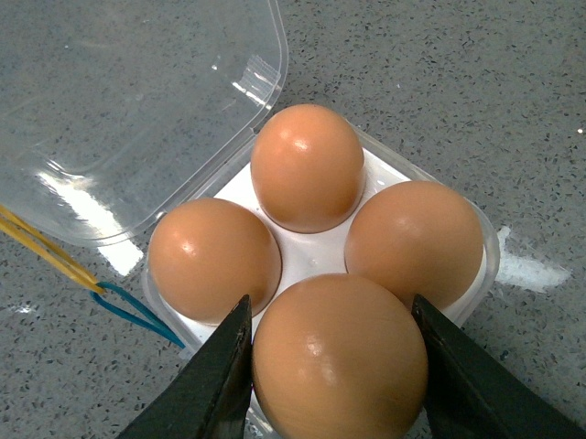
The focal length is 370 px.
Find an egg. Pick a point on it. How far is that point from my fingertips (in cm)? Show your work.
Where the fingertips would meet: pixel (322, 306), depth ≈ 10.0 cm
Egg: pixel (339, 362), depth ≈ 6.8 cm
Forward = object depth - fingertip depth = 6.8 - 10.0 = -3.2 cm
Right of the fingertips ≈ 0.1 cm
Down from the fingertips ≈ 0.4 cm
Straight-line distance = sqrt(forward^2 + right^2 + down^2) = sqrt((-3.2)^2 + 0.1^2 + 0.4^2) = 3.2 cm
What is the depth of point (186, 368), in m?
0.07
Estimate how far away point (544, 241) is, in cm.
14.7
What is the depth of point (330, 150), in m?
0.11
